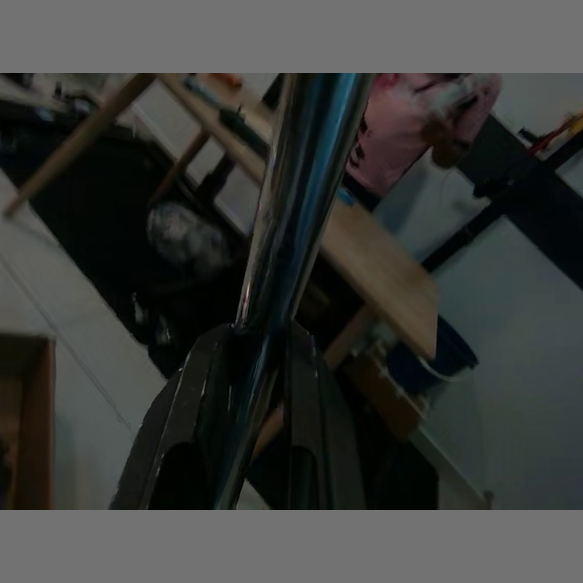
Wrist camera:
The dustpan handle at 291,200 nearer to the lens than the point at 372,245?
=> yep
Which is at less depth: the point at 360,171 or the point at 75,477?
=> Pretty sure it's the point at 75,477.
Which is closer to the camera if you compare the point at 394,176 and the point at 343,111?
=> Pretty sure it's the point at 343,111.
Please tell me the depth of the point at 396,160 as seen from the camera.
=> Around 120.4 centimetres.
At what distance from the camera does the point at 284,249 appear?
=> It's about 8.2 centimetres away.
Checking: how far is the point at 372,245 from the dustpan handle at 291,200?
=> They're about 92.3 centimetres apart.
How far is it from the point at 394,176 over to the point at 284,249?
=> I get 127.3 centimetres.
